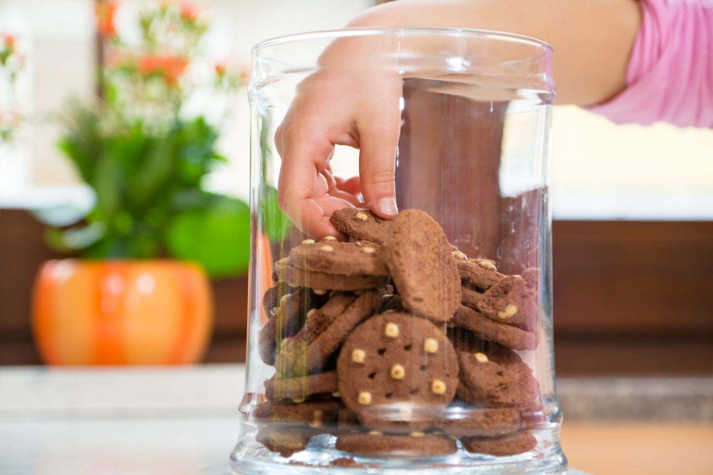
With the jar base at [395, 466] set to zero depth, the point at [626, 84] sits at 10.1 inches.
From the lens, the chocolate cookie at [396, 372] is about 17.8 inches away.
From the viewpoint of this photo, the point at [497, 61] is 19.8 inches away.
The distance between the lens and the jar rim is 19.0 inches.
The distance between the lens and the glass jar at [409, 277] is 17.8 inches.
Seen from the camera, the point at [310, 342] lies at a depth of 18.4 inches.
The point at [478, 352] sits 18.6 inches from the camera.
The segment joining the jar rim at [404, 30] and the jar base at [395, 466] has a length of 7.1 inches.
